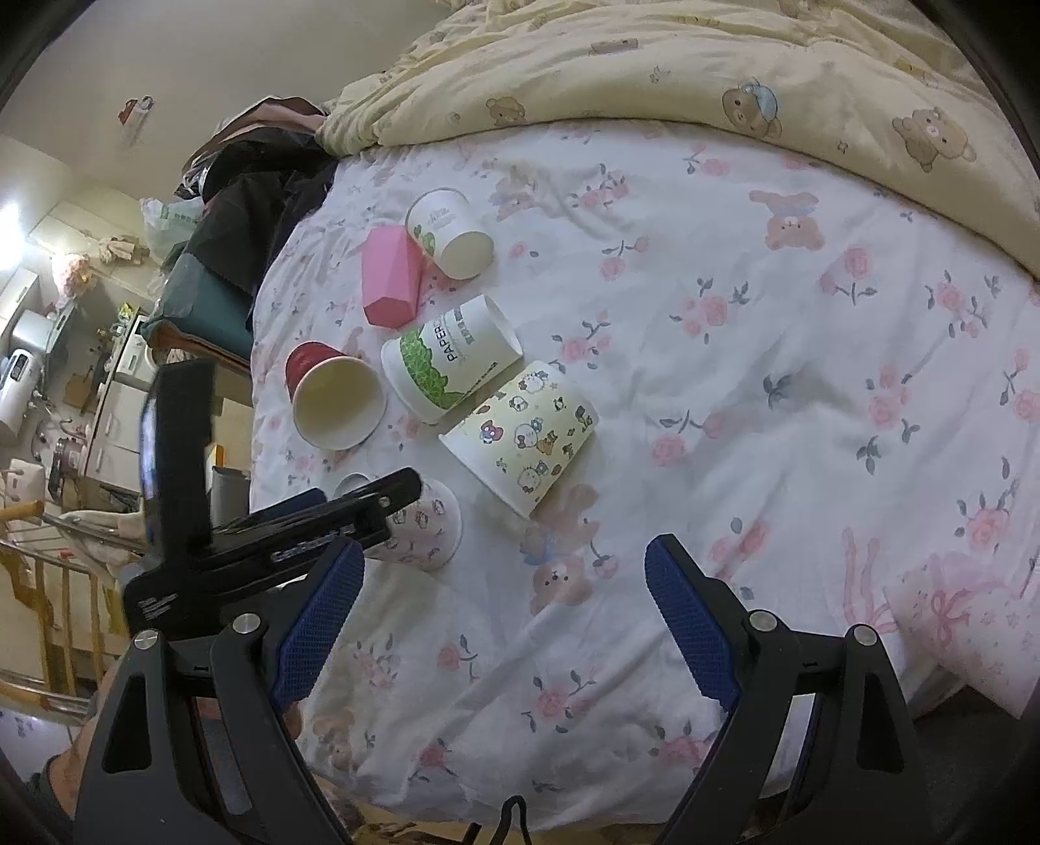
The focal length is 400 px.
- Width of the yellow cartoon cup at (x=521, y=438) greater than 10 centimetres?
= no
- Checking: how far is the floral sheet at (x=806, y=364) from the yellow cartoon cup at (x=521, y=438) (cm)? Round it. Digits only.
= 17
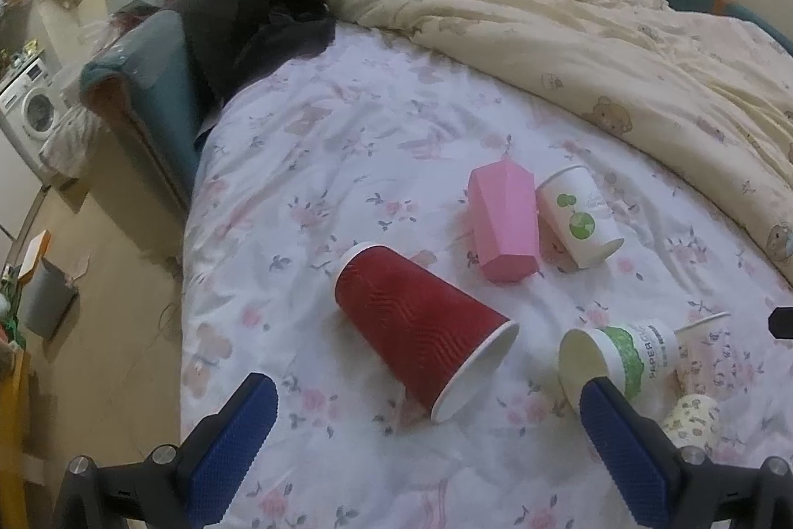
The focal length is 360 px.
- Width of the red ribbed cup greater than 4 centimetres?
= yes
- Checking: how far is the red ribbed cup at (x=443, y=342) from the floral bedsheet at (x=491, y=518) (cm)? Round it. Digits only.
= 14
